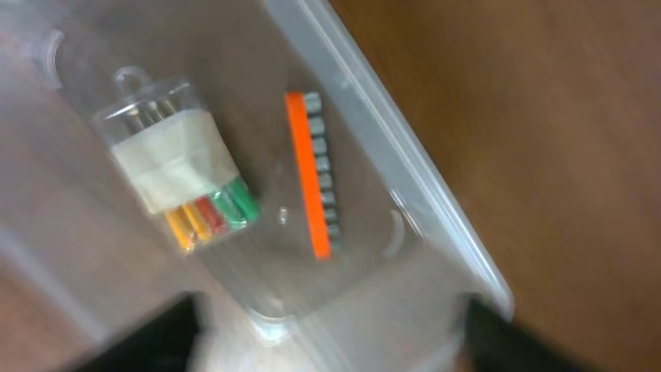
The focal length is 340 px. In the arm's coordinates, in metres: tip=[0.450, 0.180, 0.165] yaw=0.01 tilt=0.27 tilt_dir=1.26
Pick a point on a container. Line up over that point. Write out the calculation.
Container: at (358, 311)
Where the gripper would land: (310, 197)
Offset right in the image ≈ 0.041 m
Offset up in the image ≈ -0.105 m
Image right, in the arm's axes = (cos(yaw), sin(yaw)) = (cos(0.01), sin(0.01)) = (1.000, 0.010)
Image up, in the arm's axes = (-sin(yaw), cos(yaw)) = (-0.010, 1.000)
Move = offset right * image right + offset up * image up = 0.041 * (1.000, 0.010) + (-0.105) * (-0.010, 1.000) = (0.042, -0.105) m
Target = tip + move = (0.450, 0.180) + (0.042, -0.105) = (0.492, 0.075) m
Length of the move = sqrt(0.042^2 + (-0.105)^2) = 0.113 m
Lined up before the move (within 0.02 m)? 0.113 >= 0.02, so no
